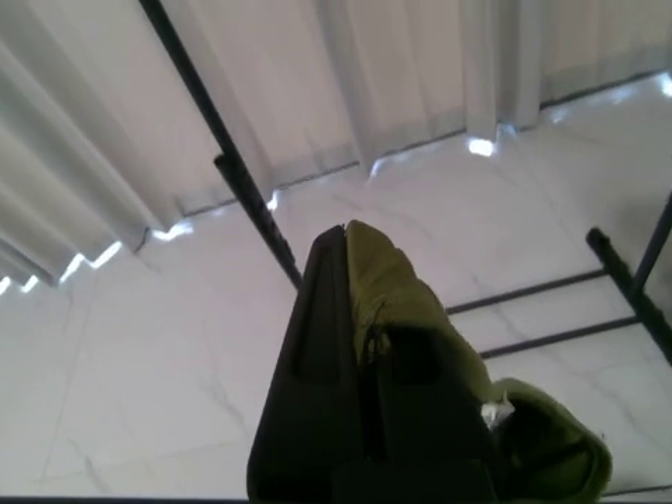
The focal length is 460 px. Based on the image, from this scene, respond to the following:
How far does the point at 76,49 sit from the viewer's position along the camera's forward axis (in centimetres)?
120.8

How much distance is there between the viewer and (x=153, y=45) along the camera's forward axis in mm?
1211

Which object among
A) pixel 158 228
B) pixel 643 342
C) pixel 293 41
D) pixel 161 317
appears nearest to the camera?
pixel 643 342

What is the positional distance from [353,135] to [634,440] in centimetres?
108.0

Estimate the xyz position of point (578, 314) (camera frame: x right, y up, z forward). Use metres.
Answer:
(0.596, -0.153, 1.143)

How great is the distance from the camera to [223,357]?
1334 mm

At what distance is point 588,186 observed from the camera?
1.362 m

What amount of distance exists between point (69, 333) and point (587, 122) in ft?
6.255

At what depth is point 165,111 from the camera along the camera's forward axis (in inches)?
55.06

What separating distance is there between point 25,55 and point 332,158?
38.41 inches

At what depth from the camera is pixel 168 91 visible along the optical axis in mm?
1339

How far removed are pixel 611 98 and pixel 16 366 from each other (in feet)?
7.352

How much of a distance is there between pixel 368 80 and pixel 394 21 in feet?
0.617

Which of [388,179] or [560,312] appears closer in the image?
[560,312]

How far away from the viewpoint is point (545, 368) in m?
1.086

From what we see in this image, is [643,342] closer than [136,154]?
Yes

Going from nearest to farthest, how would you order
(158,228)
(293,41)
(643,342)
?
(643,342)
(293,41)
(158,228)

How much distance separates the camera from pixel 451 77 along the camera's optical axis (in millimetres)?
1471

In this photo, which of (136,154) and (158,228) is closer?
(136,154)

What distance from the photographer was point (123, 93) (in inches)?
52.47

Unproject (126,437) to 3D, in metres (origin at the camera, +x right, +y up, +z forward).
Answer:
(-0.601, -0.535, 1.260)

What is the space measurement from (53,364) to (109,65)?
1.008 meters

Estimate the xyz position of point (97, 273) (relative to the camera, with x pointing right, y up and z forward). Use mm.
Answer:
(-928, -85, 1706)
